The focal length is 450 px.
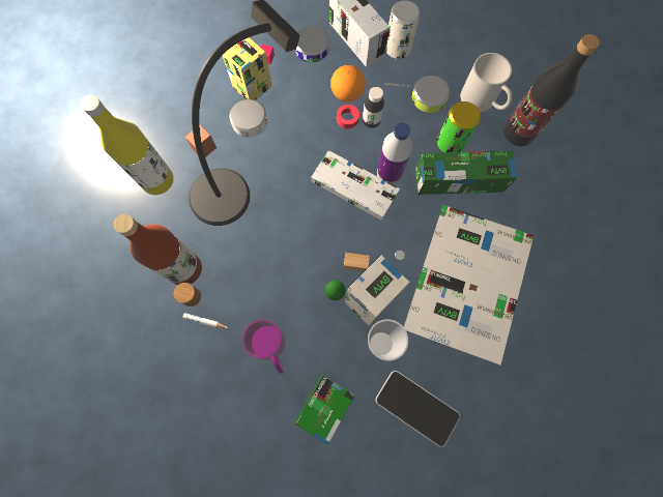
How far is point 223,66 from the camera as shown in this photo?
1.11 meters

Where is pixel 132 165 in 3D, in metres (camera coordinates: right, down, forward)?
(-0.389, -0.163, 0.875)

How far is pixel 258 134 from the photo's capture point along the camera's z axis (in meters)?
1.05

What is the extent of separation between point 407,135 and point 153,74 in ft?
2.20

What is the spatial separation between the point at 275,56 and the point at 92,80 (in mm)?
449

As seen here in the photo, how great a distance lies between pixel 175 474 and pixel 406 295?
0.58 m

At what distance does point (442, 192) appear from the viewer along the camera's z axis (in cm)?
101.2

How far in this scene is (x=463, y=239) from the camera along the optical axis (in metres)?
0.99

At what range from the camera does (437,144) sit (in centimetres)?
105.0

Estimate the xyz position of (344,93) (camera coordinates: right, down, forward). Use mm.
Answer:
(30, -356, 1033)

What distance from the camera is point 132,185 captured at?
102.3cm

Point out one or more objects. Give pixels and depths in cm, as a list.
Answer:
- can [430, 93]: 105.4 cm
- box [375, 290]: 80.7 cm
- cylinder [186, 294]: 90.4 cm
- phone [418, 408]: 88.9 cm

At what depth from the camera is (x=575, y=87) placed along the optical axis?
868 millimetres

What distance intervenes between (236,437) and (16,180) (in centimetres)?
76.3

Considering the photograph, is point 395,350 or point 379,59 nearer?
point 395,350

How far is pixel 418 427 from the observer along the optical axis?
87.9 cm

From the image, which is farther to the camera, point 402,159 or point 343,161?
point 343,161
